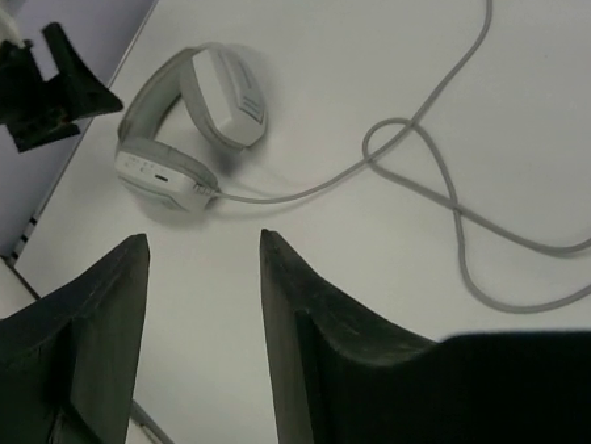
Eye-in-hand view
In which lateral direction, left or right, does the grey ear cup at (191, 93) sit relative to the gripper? Left.
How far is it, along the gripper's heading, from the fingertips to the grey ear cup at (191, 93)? 29.2 cm.
